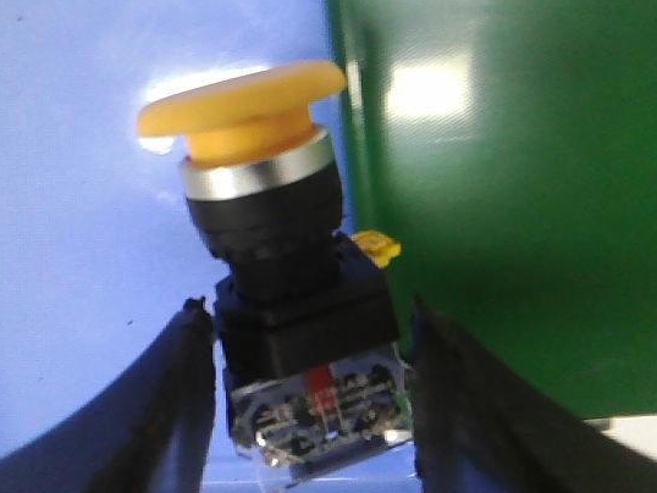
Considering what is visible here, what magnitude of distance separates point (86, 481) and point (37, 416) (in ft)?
0.83

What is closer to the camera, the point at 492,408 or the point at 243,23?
the point at 492,408

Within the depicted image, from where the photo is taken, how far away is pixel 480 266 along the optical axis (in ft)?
0.64

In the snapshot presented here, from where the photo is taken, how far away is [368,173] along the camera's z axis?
0.630 ft

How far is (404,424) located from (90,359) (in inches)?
7.69

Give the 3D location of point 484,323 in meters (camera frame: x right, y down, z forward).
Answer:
(0.051, 0.025, 0.201)

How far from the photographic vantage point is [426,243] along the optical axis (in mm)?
195

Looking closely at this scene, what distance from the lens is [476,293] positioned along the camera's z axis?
19.9cm

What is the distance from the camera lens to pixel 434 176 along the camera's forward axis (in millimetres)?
189

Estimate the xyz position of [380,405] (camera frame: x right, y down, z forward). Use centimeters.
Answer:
(1.1, 3.3, 12.9)

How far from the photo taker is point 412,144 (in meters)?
0.19

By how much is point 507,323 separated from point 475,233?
1.27 inches

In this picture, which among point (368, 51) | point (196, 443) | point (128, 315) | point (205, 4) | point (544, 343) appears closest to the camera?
point (196, 443)

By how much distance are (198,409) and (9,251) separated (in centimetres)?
19.7

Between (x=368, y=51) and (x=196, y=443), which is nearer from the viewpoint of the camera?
(x=196, y=443)

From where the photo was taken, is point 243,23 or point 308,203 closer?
point 308,203

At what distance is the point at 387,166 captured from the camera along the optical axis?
0.19 meters

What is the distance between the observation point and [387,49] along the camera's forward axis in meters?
0.18

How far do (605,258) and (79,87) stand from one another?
210mm

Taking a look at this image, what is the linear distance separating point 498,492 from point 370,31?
135 mm

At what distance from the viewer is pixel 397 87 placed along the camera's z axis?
0.18m

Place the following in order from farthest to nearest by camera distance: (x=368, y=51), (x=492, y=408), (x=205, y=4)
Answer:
(x=205, y=4) → (x=368, y=51) → (x=492, y=408)

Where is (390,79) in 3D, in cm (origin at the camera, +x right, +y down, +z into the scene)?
(1.9, -5.1, 18.1)
